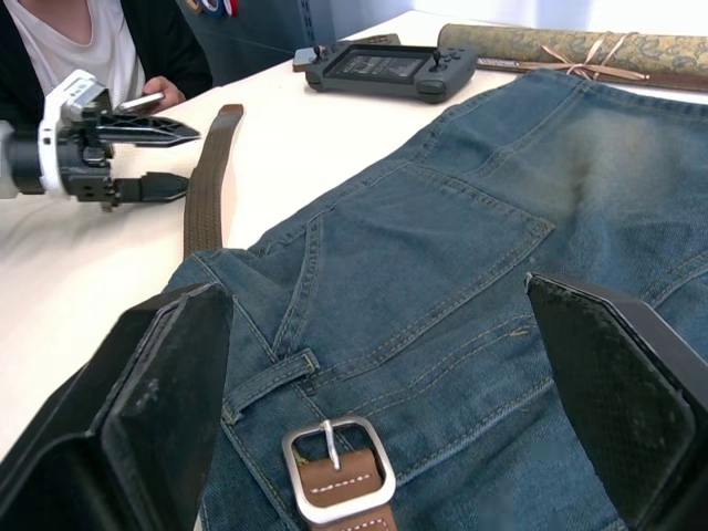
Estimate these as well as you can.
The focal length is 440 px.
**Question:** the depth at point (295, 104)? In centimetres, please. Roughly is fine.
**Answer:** About 54 cm

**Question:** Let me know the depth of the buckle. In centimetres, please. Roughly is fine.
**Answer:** About 18 cm

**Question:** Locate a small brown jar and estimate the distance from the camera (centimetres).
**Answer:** No small brown jar in this image

